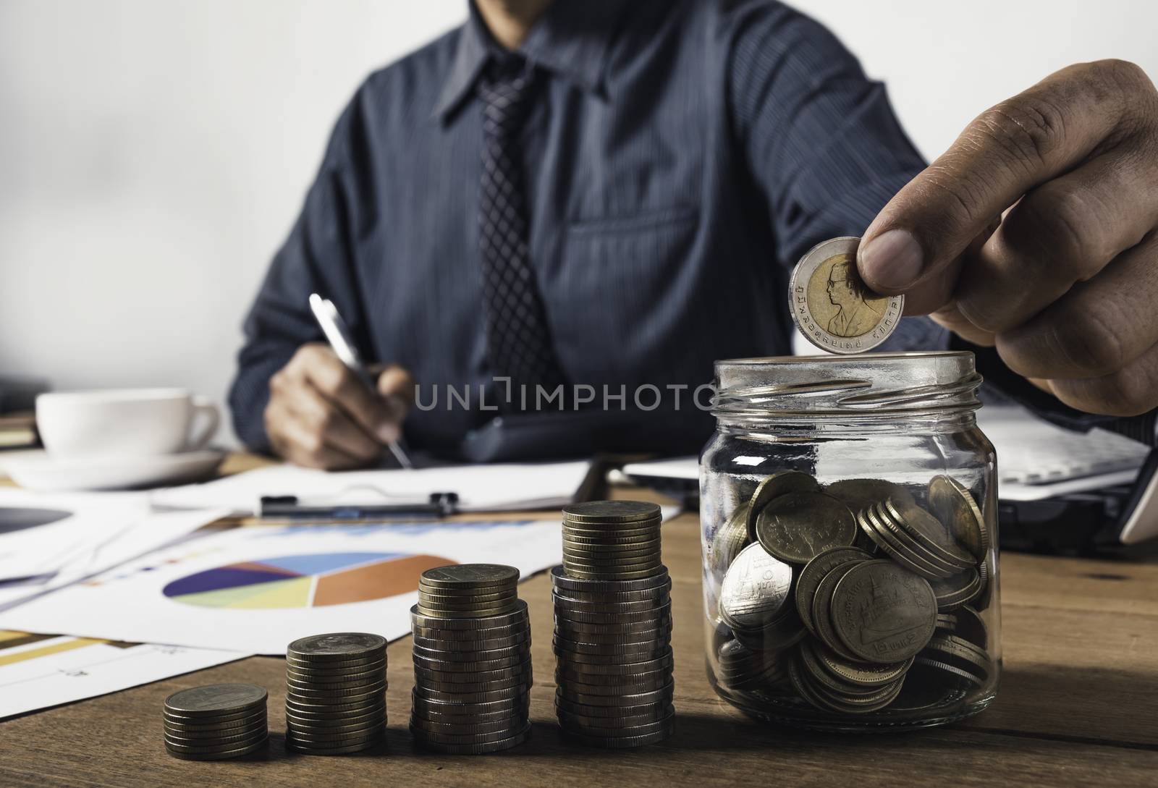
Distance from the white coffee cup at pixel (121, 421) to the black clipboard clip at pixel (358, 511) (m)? 0.195 m
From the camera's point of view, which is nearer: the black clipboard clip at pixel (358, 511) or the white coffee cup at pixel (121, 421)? the black clipboard clip
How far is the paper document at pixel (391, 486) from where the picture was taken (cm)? 76.7 cm
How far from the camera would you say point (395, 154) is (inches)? 42.9 in
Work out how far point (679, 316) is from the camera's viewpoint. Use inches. 38.0 in
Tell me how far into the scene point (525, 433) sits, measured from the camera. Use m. 0.850 m
